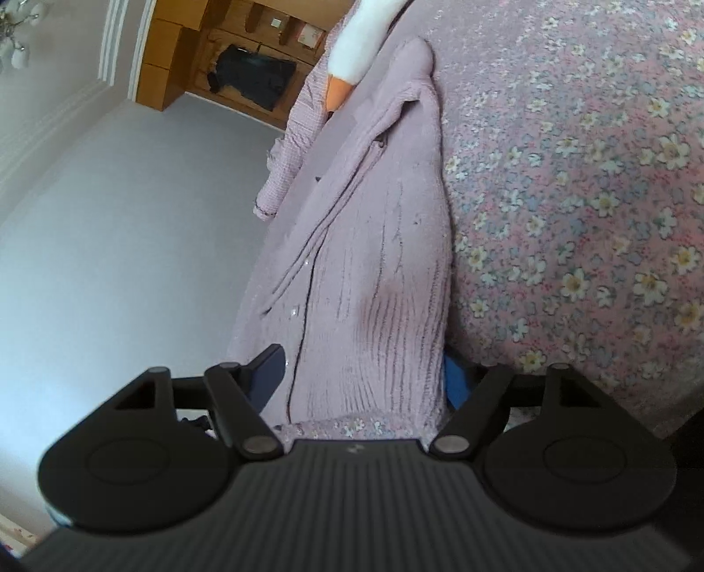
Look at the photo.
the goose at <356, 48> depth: 70.9 centimetres
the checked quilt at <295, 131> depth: 113.9 centimetres
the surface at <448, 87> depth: 21.4 centimetres
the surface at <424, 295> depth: 15.7 centimetres
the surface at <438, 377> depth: 12.2 centimetres
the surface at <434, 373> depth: 12.5 centimetres
